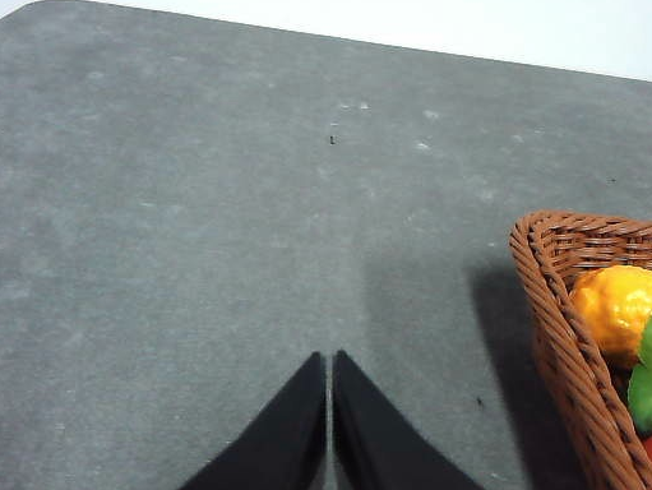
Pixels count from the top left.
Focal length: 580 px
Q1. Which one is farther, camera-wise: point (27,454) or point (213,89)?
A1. Point (213,89)

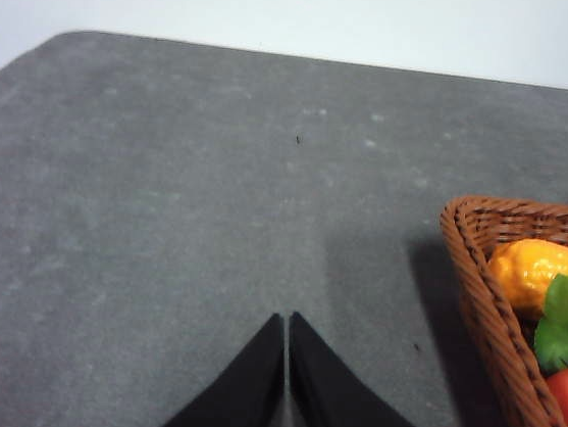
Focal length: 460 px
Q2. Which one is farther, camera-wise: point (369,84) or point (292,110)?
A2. Point (369,84)

